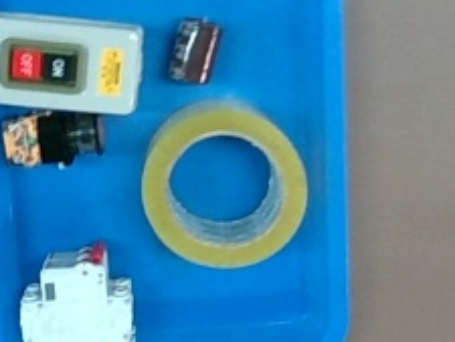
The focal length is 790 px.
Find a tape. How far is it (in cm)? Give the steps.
Position in the image: (207, 241)
Endpoints: (224, 102), (224, 268)
Size in the image = 268 - 102 = 166 px
True size ≈ 11.4 cm
Depth = focal length · true size / size in the image = 790 · 11.4 / 166 = 54.3 cm
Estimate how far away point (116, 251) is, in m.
0.585
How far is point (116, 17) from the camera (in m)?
0.554
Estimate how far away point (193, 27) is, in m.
0.534
